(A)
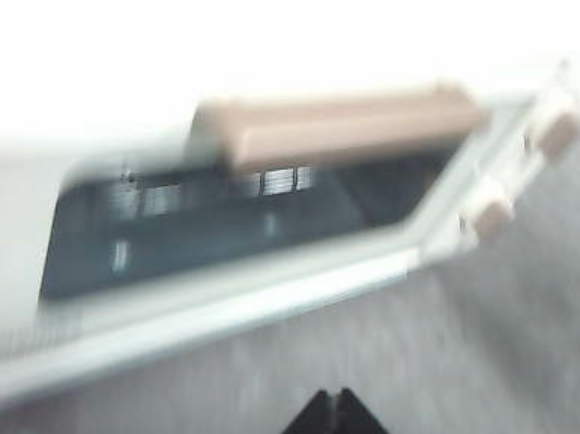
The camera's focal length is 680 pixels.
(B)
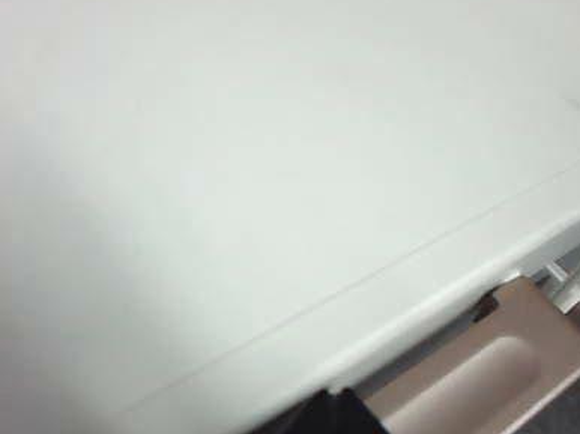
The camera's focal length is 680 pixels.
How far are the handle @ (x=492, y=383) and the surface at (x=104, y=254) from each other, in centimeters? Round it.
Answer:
8 centimetres
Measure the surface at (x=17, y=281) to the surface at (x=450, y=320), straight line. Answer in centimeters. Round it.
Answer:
9 centimetres
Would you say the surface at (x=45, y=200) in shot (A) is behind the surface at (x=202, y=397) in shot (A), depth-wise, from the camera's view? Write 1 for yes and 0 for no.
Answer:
0
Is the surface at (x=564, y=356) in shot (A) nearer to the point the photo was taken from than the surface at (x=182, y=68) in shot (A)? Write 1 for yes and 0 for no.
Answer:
0
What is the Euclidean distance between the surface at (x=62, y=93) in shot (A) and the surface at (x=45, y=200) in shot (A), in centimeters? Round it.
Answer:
5 centimetres
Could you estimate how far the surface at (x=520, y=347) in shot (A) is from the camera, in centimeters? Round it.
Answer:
45 centimetres
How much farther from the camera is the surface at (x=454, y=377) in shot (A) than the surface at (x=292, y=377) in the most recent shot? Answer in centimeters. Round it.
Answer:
30 centimetres
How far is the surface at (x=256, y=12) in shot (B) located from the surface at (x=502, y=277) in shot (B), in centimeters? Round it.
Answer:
9 centimetres
